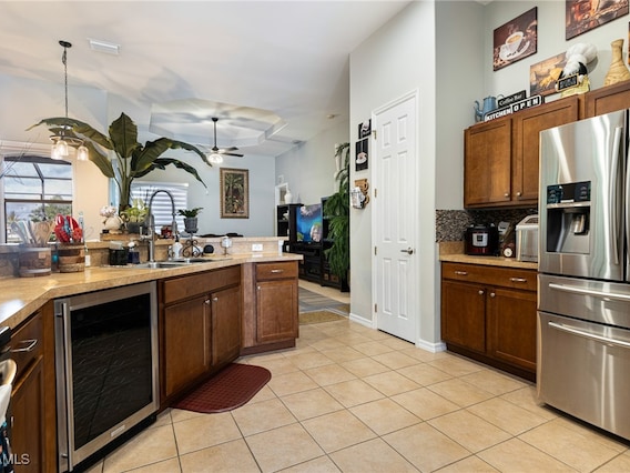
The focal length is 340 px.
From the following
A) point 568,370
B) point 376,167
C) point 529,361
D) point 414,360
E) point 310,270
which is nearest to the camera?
point 568,370

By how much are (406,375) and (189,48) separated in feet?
14.0

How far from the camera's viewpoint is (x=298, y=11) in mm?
3447

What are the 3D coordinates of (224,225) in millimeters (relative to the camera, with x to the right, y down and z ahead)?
(-2441, -283, 9179)

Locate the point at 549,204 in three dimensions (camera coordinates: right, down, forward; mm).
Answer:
(1491, -201, 2212)

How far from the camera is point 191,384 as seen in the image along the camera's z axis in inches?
95.2

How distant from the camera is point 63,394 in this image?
4.94 ft

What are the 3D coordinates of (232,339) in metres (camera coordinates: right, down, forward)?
(-0.71, 0.88, 2.91)

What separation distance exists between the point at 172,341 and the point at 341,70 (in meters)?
4.16

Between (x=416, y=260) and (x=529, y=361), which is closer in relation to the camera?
(x=529, y=361)

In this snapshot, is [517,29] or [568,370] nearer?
[568,370]

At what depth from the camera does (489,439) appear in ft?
6.34

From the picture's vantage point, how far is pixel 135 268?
2.36m

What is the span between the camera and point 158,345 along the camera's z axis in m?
2.08

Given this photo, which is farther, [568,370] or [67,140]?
[67,140]

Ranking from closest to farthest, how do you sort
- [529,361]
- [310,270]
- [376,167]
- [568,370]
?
[568,370] → [529,361] → [376,167] → [310,270]

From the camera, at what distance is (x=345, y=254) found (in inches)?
220

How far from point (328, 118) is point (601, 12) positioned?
444cm

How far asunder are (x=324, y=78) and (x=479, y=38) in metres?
2.16

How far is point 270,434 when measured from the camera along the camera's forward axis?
197 centimetres

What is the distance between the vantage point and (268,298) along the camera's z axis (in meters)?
3.21

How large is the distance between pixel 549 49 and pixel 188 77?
14.3ft

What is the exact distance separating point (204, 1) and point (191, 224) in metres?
2.16
